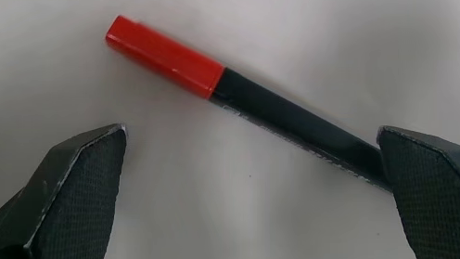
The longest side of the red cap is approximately 4 centimetres.
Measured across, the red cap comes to 1 centimetre.
